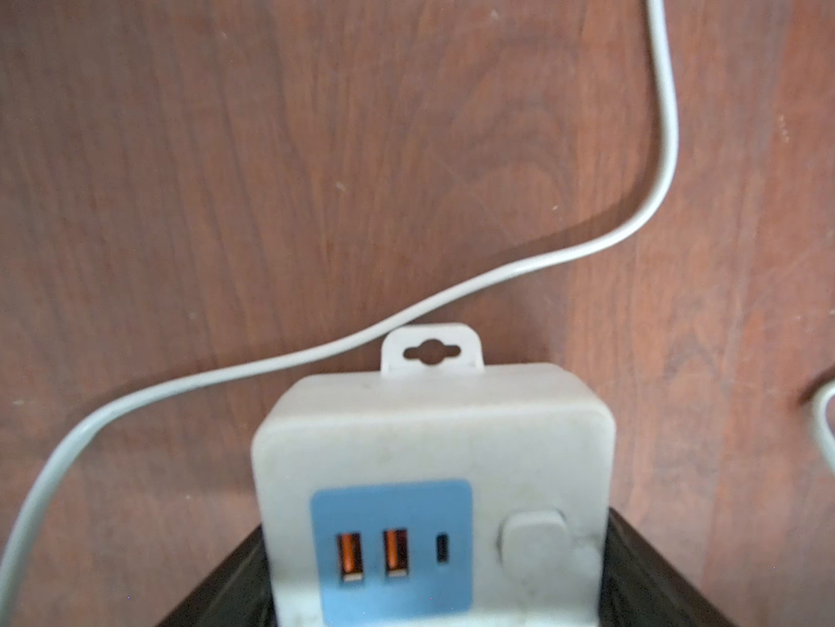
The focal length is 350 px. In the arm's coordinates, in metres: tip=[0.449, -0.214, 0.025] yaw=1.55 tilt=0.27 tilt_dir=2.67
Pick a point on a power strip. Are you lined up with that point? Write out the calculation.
Power strip: pixel (433, 429)
Spot straight below the gripper: (446, 515)
Offset right in the image ≈ -0.006 m
Offset up in the image ≈ 0.036 m
Image right, in the arm's axes = (cos(yaw), sin(yaw)) = (cos(1.55), sin(1.55)) = (0.021, 1.000)
Image up, in the arm's axes = (-sin(yaw), cos(yaw)) = (-1.000, 0.021)
Move = offset right × image right + offset up × image up = -0.006 × (0.021, 1.000) + 0.036 × (-1.000, 0.021) = (-0.036, -0.005) m
Goal = tip + move = (0.449, -0.214) + (-0.036, -0.005) = (0.413, -0.219) m
Distance to move = √((-0.036)² + (-0.005)²) = 0.036 m
Lined up (within 0.02 m)? 0.036 ≥ 0.02, so no
